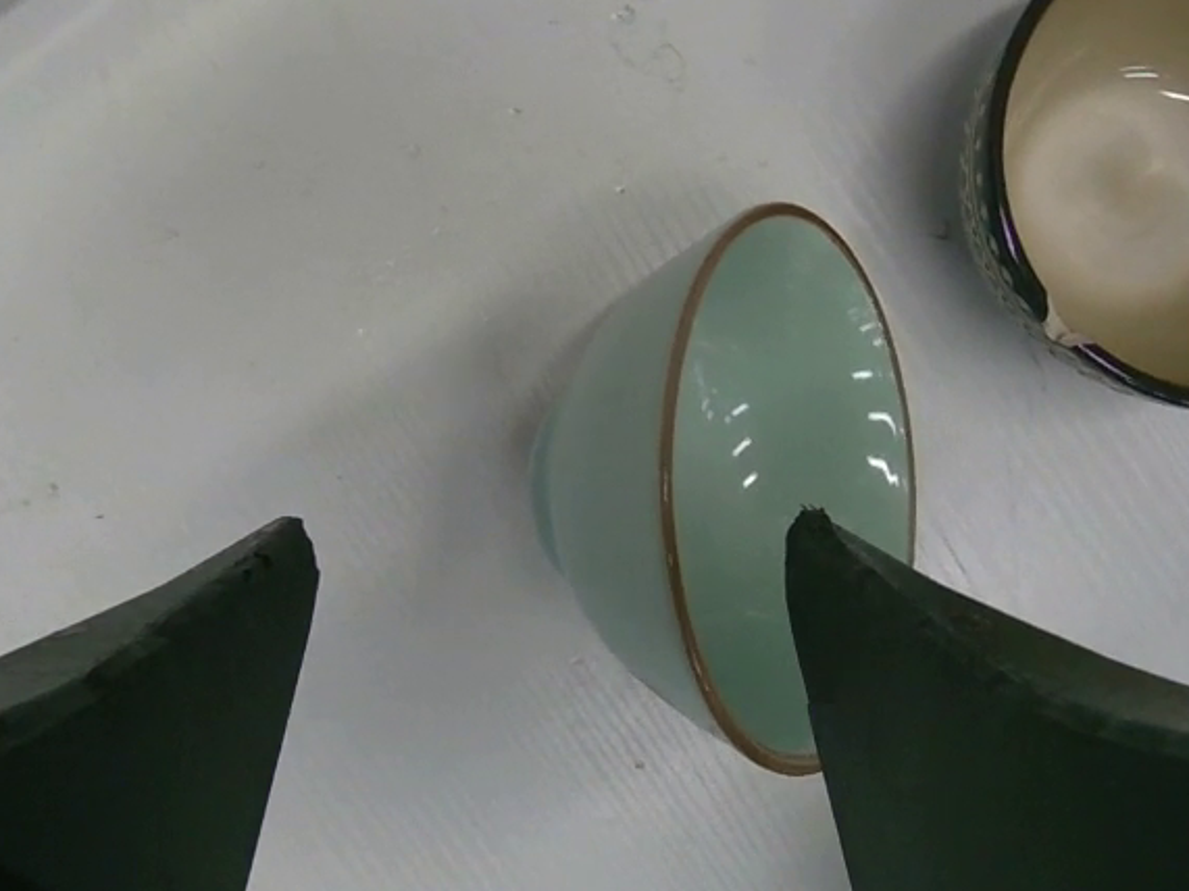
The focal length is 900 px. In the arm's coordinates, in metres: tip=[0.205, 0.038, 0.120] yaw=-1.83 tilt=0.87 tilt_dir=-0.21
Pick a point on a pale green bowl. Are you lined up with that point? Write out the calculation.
Pale green bowl: pixel (727, 421)
Where the gripper would land if lowered straight down: (565, 476)
Error right in the image ≈ 0.041 m
Error up in the image ≈ 0.016 m
Image right, in the arm's axes = (cos(yaw), sin(yaw)) = (cos(-1.83), sin(-1.83)) = (-0.256, -0.967)
Image up, in the arm's axes = (-sin(yaw), cos(yaw)) = (0.967, -0.256)
Move = error right × image right + error up × image up = 0.041 × (-0.256, -0.967) + 0.016 × (0.967, -0.256) = (0.005, -0.044) m
New position = tip + move = (0.205, 0.038) + (0.005, -0.044) = (0.210, -0.006) m
Length of the move = √(0.005² + (-0.044)²) = 0.044 m
Lined up (within 0.02 m)? 0.044 ≥ 0.02, so no
